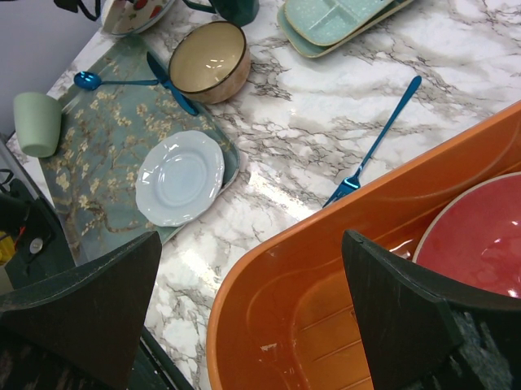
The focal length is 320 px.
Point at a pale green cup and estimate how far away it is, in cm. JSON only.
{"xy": [37, 111], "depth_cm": 59.2}
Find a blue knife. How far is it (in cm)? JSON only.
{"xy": [156, 68], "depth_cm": 59.0}
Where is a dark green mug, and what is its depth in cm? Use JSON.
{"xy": [239, 12], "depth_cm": 52.4}
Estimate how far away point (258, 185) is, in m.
0.439
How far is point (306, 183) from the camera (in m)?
0.415
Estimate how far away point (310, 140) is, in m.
0.432
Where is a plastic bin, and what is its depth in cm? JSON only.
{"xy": [282, 329], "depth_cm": 31.0}
